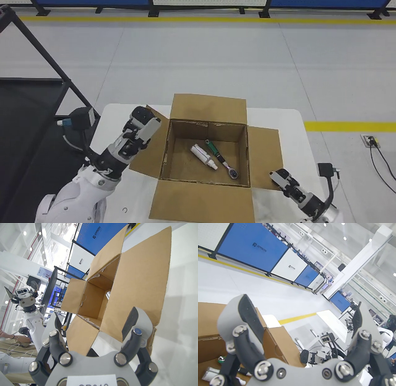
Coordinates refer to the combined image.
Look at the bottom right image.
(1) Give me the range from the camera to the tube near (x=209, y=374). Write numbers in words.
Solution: Thirty-five centimetres.
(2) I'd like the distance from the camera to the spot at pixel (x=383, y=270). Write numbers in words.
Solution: Six hundred eighty-six centimetres.
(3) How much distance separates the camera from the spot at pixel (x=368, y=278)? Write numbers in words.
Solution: Seven hundred thirty-six centimetres.
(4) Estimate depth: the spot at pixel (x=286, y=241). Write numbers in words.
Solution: Two hundred eighty-five centimetres.
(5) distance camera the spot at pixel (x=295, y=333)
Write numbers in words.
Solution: Two hundred fourteen centimetres.
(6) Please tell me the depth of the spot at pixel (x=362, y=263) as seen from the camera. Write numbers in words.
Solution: Five hundred eighty-seven centimetres.
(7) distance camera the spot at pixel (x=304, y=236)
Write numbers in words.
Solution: Seven hundred eighty-two centimetres.
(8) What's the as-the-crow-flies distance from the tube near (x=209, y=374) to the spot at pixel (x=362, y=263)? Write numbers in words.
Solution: Seven hundred thirty-five centimetres.
